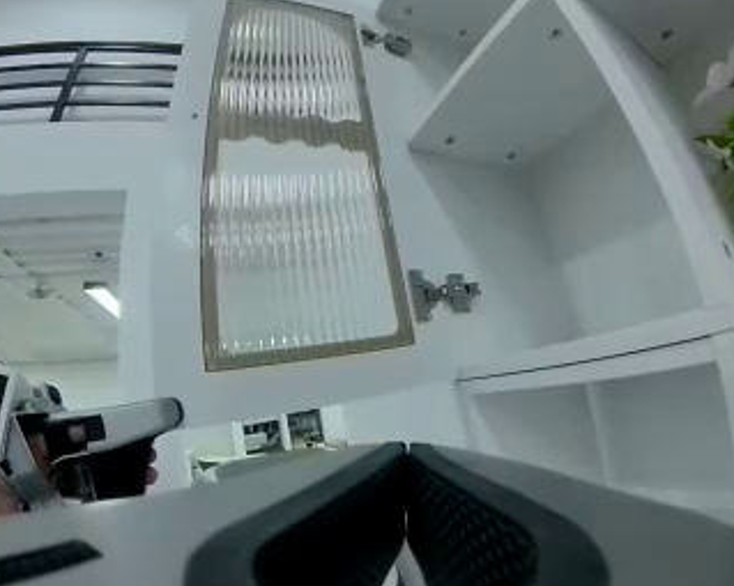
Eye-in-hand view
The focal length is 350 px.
Question: I want to know how far the spot at pixel 461,166 is from the camera. Measure in centimeters. Tell me briefly.
Answer: The range from the camera to the spot at pixel 461,166 is 48.6 centimetres.

Question: Less than 100 centimetres between the lens and the spot at pixel 422,196? Reply YES or NO.
Answer: YES

Question: what is distance of the spot at pixel 233,446 to the camera
Measure in centimeters. Tell me briefly.
Answer: The spot at pixel 233,446 has a depth from the camera of 555.6 centimetres.

Question: camera to the spot at pixel 514,99 distance pls
Measure in centimeters. Tell me briefly.
Answer: From the viewpoint of this photo, the spot at pixel 514,99 is 37.7 centimetres away.

Question: Are the camera and the spot at pixel 567,122 separated by more than 20 centimetres? Reply YES or NO.
Answer: YES

Question: What's the straight distance from the spot at pixel 514,99 over to the spot at pixel 233,446, in centimeters? Tell me briefly.
Answer: The spot at pixel 514,99 and the spot at pixel 233,446 are 639.5 centimetres apart.

Question: What's the depth to the spot at pixel 376,281, in centimeters? Tell me briefly.
Answer: Relative to the camera, the spot at pixel 376,281 sits at a depth of 38.3 centimetres.

